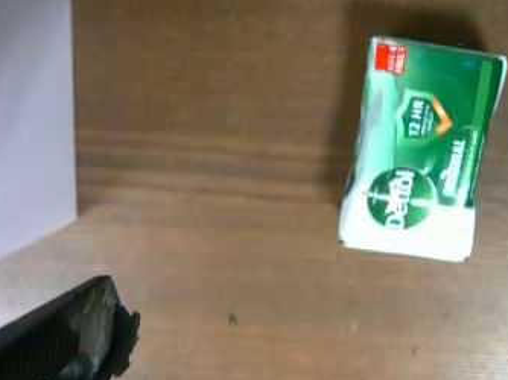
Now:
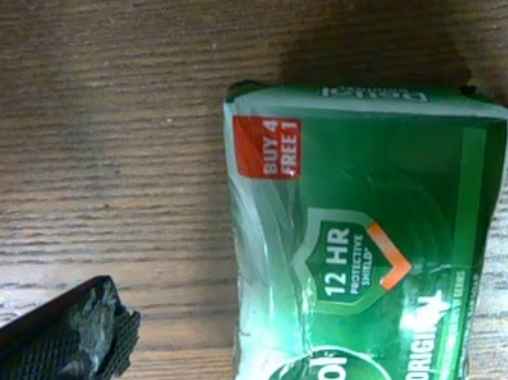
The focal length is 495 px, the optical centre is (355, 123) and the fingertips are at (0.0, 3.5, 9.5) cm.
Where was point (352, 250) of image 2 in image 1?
[424, 112]
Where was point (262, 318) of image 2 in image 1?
[375, 145]
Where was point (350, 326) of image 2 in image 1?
[418, 154]
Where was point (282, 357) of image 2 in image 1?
[381, 169]
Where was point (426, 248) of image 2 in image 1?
[459, 116]
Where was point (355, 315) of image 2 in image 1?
[421, 148]
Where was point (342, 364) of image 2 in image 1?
[411, 176]
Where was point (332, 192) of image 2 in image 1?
[418, 82]
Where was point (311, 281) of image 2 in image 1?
[402, 127]
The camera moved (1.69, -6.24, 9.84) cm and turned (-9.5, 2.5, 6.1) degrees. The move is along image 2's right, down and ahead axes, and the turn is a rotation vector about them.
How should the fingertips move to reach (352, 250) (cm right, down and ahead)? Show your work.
Match in image 1: (424, 112)
Lens distortion: small
Without the rotation = (424, 112) rotated by (9.5, -2.5, -6.1) degrees = (397, 23)
Parallax in y = 23 - 250 = -227 px
Pixels from centre = 23 - 123 = -100 px
Depth = (focal length * move down - pixels from centre * move ahead) / parallax = (495 * (-6.24) - (-100) * 9.84) / (-227) = (-3088.8 - (-984)) / (-227) = -2104.8 / (-227) = 9.3 cm
Right of the camera = (x - centre x) * depth / focal length = (352 - 355) * 9.3 / 495 = -0.1 cm
Down from the camera = (y - centre y) * depth / focal length = (250 - 123) * 9.3 / 495 = 2.4 cm
From the fingertips = (right, down, depth) - fingertips = (-0.1, 2.4, 9.3) - (0.0, 3.5, 9.5) = (-0.1, -1.1, -0.2) cm
Between the fingers? maybe
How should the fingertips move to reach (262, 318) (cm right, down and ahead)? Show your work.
Match in image 1: (375, 145)
Lens distortion: small
Without the rotation = (375, 145) rotated by (9.5, -2.5, -6.1) degrees = (351, 62)
Parallax in y = 62 - 318 = -256 px
Pixels from centre = 62 - 123 = -61 px
Depth = (focal length * move down - pixels from centre * move ahead) / parallax = (495 * (-6.24) - (-61) * 9.84) / (-256) = (-3088.8 - (-600.24)) / (-256) = -2488.56 / (-256) = 9.7 cm
Right of the camera = (x - centre x) * depth / focal length = (262 - 355) * 9.7 / 495 = -1.8 cm
Down from the camera = (y - centre y) * depth / focal length = (318 - 123) * 9.7 / 495 = 3.8 cm
From the fingertips = (right, down, depth) - fingertips = (-1.8, 3.8, 9.7) - (0.0, 3.5, 9.5) = (-1.8, 0.3, 0.2) cm
Between the fingers? yes
